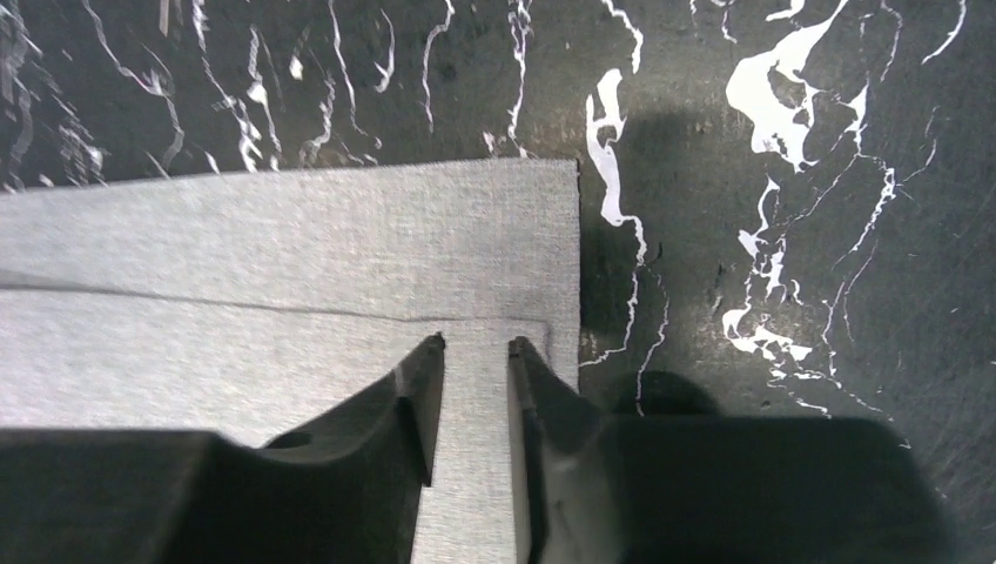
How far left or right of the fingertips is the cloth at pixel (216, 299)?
Left: 12.4cm.

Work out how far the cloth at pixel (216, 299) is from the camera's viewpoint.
23.8cm.

